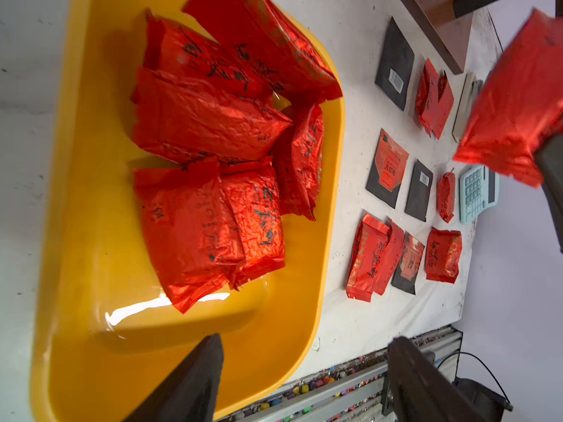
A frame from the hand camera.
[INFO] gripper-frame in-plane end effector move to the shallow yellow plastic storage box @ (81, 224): 136 mm left; 17 mm up
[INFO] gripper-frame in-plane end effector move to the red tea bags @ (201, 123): 65 mm left; 67 mm up
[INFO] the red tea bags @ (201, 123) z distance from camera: 147 mm
